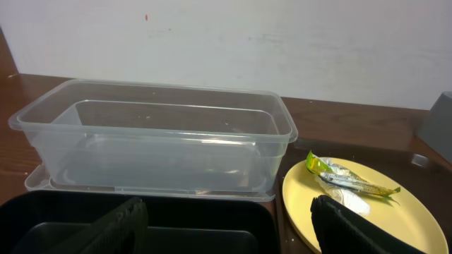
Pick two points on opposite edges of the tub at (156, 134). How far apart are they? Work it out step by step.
True size: about 29.2 cm
Edge pixels: (24, 131), (286, 147)
Size in pixels = sqrt((286 - 24)^2 + (147 - 131)^2) = 262 px
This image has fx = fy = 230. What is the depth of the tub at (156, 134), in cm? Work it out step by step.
Distance = focal length * true size / size in pixels = 230 * 29.2 / 262 = 25.6 cm
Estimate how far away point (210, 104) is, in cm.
38.3
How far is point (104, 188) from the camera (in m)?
0.299
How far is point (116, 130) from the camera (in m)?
0.248
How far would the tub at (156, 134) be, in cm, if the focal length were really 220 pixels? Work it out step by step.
Distance = focal length * true size / size in pixels = 220 * 29.2 / 262 = 24.5 cm
